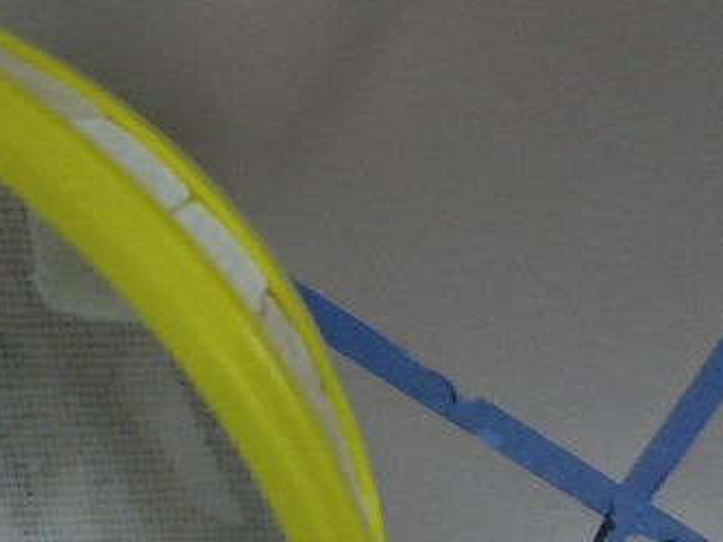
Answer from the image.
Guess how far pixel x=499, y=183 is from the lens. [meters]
0.257

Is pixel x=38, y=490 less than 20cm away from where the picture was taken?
Yes

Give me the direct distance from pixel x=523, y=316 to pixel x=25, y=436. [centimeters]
14.8

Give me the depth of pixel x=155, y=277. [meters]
0.107

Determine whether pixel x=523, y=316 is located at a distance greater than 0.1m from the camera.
Yes

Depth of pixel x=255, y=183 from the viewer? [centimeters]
25.2

